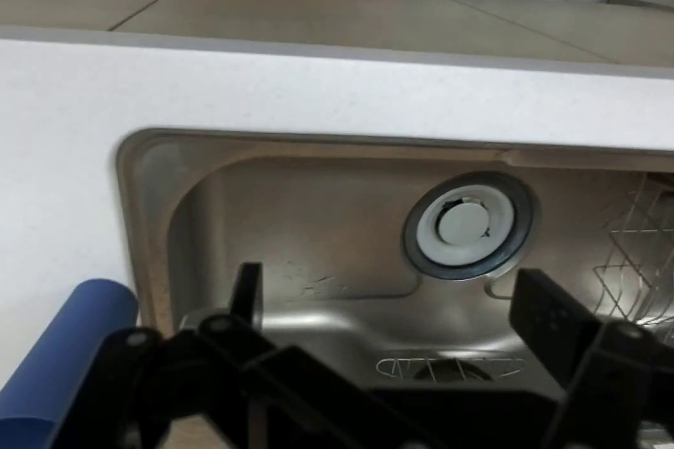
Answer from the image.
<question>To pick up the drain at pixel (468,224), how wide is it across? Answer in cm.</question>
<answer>19.5 cm</answer>
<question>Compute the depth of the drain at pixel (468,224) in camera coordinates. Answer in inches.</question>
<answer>27.4 in</answer>
